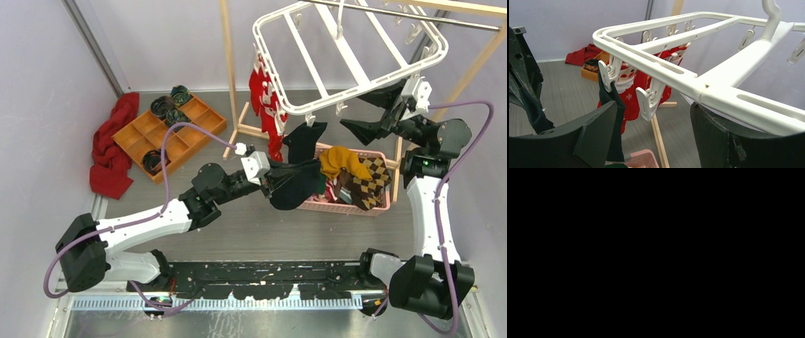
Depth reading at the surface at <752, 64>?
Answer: around 0.142 m
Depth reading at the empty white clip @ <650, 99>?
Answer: around 0.154 m
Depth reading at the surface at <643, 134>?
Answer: around 0.579 m
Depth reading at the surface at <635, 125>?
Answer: around 0.599 m
